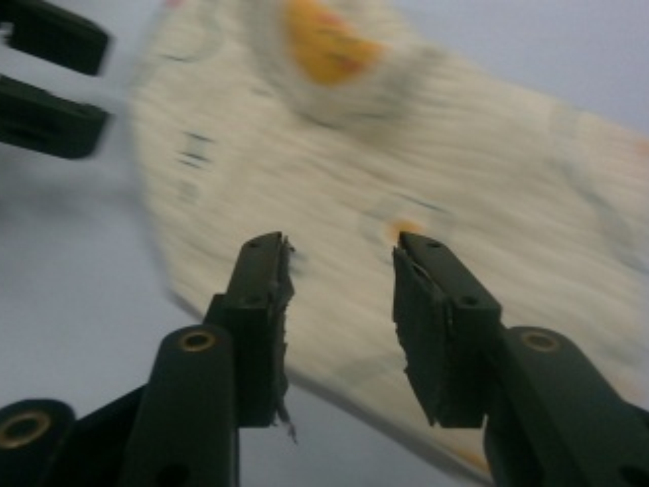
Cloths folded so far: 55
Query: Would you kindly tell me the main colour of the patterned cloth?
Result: Pale cream
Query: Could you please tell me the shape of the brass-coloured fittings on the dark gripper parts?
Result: Round, like rings
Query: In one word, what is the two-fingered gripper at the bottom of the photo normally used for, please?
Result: Grasping
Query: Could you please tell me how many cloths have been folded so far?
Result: So far, 55 cloths have been folded.
Query: camera to the cloth at (443, 181) distance pls
Measure in m. Answer in JSON.
Result: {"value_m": 0.183}
